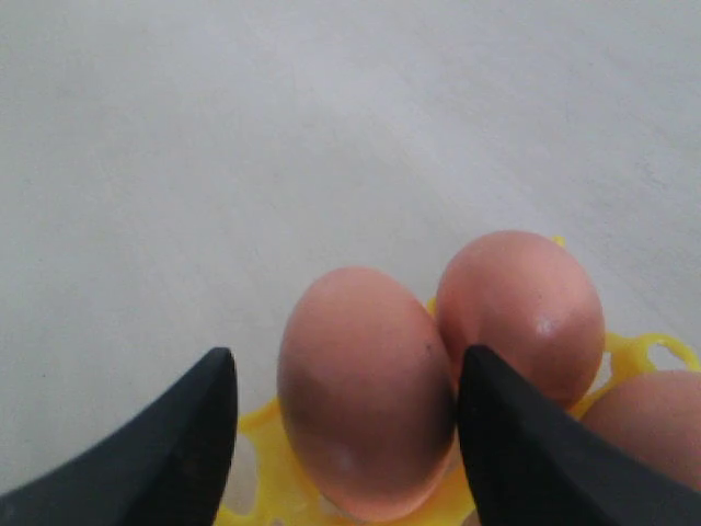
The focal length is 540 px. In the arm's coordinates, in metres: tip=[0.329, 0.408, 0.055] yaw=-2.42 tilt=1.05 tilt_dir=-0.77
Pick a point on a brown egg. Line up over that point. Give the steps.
Brown egg: at (367, 396)
Where the gripper would land: (346, 384)
Gap right in the picture ≈ 0.006 m
Gap up in the picture ≈ -0.010 m
Picture right, in the arm's axes = (cos(yaw), sin(yaw)) = (cos(-2.42), sin(-2.42)) = (-0.751, -0.661)
Picture up, in the arm's axes = (-sin(yaw), cos(yaw)) = (0.661, -0.751)
Move = gap right × picture right + gap up × picture up = 0.006 × (-0.751, -0.661) + (-0.010) × (0.661, -0.751) = (-0.011, 0.004) m
Target = tip + move = (0.329, 0.408) + (-0.011, 0.004) = (0.318, 0.412) m
Distance to move = √((-0.011)² + 0.004²) = 0.012 m
Already lined up (within 0.02 m)? 0.012 < 0.02, so yes
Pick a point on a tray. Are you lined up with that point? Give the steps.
Tray: at (641, 351)
Where the gripper would land: (346, 384)
Gap right in the picture ≈ 0.095 m
Gap up in the picture ≈ 0.038 m
Picture right, in the arm's axes = (cos(yaw), sin(yaw)) = (cos(-2.42), sin(-2.42)) = (-0.751, -0.661)
Picture up, in the arm's axes = (-sin(yaw), cos(yaw)) = (0.661, -0.751)
Move = gap right × picture right + gap up × picture up = 0.095 × (-0.751, -0.661) + 0.038 × (0.661, -0.751) = (-0.046, -0.091) m
Target = tip + move = (0.329, 0.408) + (-0.046, -0.091) = (0.283, 0.317) m
Distance to move = √((-0.046)² + (-0.091)²) = 0.102 m
Lined up (within 0.02 m)? 0.102 ≥ 0.02, so no
